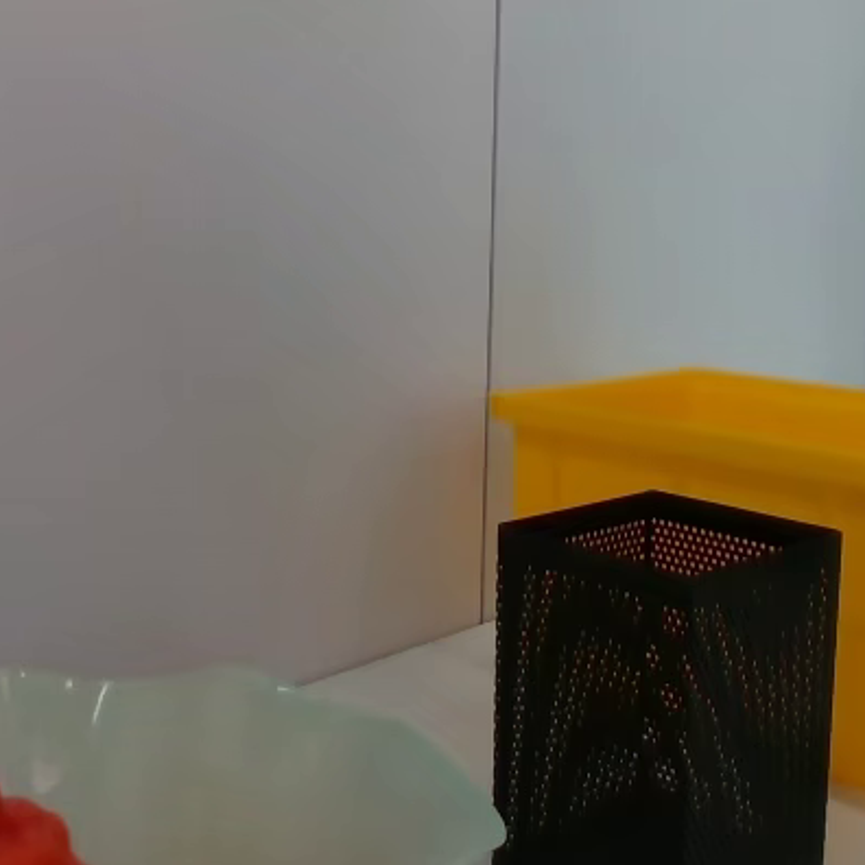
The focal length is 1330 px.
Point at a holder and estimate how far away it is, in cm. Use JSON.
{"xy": [669, 728], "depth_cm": 33.9}
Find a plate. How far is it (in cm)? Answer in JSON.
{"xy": [280, 748], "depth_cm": 38.3}
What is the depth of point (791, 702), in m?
0.367
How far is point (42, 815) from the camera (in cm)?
28.4
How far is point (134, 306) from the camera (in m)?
0.456
